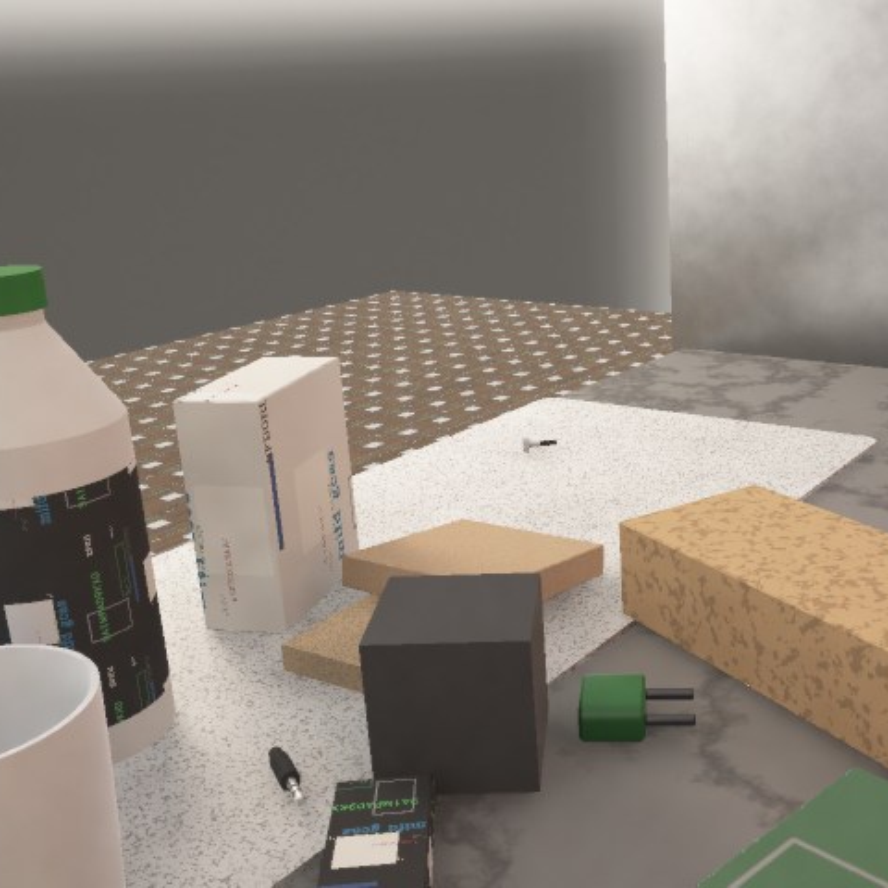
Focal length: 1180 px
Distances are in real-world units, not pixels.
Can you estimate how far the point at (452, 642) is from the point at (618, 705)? 0.077 metres
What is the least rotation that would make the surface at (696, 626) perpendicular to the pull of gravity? 90 deg
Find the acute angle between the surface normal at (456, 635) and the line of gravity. 2 deg
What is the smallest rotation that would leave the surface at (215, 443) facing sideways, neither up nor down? 0 deg
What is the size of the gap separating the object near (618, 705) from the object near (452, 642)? 0.012 metres
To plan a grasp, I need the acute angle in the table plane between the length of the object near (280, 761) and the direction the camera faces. 20 deg
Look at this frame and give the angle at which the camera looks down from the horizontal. 16 deg
